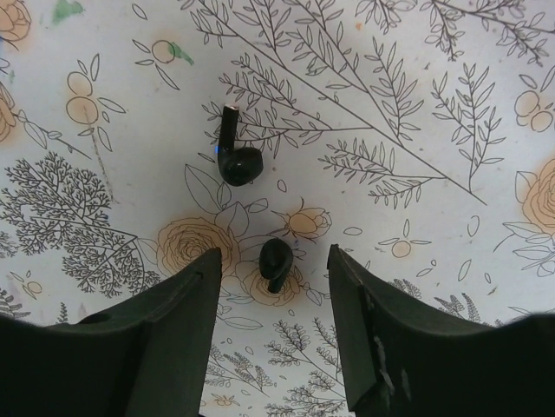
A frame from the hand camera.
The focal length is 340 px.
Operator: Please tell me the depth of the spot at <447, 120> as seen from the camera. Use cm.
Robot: Its depth is about 13.5 centimeters.
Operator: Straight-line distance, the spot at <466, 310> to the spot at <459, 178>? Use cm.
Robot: They're about 7.6 centimeters apart.
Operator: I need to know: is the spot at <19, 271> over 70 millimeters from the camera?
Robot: Yes
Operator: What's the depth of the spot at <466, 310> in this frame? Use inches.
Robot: Maybe 7.0 inches.
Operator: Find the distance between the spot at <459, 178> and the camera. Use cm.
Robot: I'd estimate 14.5 centimeters.
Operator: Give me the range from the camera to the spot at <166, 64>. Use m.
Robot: Somewhere near 0.128 meters.
